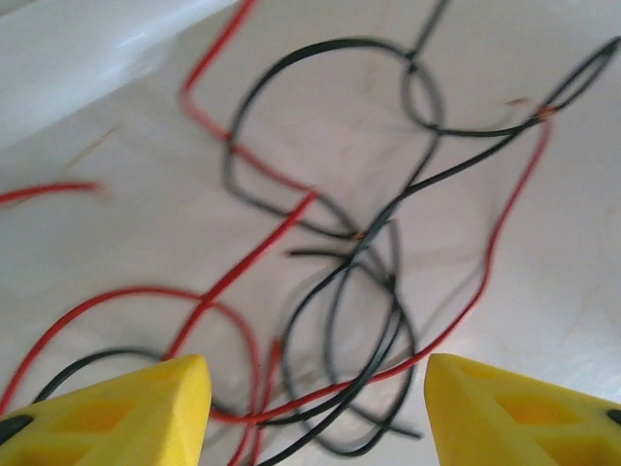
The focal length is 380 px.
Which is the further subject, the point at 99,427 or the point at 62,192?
the point at 62,192

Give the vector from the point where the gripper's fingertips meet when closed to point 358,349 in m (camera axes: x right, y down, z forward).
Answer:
(0.021, 0.022, 0.089)

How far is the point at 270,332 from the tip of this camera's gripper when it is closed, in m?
0.082

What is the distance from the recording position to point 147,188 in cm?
16.1

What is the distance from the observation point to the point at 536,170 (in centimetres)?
21.2

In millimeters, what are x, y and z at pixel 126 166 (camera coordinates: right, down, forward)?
(-77, -28, 159)

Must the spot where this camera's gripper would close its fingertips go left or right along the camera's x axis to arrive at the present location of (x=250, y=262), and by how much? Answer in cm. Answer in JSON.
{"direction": "left", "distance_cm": 2.8}

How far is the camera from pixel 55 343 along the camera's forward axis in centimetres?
15.1

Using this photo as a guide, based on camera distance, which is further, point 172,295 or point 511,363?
point 511,363

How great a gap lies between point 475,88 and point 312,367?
6.57 inches

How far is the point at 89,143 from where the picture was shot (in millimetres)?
156

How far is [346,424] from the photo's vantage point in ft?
0.594

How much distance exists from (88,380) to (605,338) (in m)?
0.272

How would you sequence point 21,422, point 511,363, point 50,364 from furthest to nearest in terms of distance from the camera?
point 511,363 > point 50,364 > point 21,422

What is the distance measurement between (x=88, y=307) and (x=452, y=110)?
195mm

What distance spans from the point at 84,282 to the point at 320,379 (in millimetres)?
111

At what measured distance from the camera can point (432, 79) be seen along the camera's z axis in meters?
0.196

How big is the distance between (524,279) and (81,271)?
21.8 centimetres

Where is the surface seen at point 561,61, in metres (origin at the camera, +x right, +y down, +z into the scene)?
(0.144, -0.098, 0.218)

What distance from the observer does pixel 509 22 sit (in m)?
0.209

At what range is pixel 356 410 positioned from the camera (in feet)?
0.593

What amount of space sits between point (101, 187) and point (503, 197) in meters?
0.197

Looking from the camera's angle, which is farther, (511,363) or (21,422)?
(511,363)

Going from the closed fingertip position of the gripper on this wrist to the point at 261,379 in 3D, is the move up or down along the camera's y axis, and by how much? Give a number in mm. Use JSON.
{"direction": "down", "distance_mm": 31}

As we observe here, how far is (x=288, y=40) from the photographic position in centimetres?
17.8

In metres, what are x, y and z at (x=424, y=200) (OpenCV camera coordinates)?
(0.058, -0.016, 0.194)

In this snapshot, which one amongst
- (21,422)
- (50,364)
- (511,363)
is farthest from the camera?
(511,363)
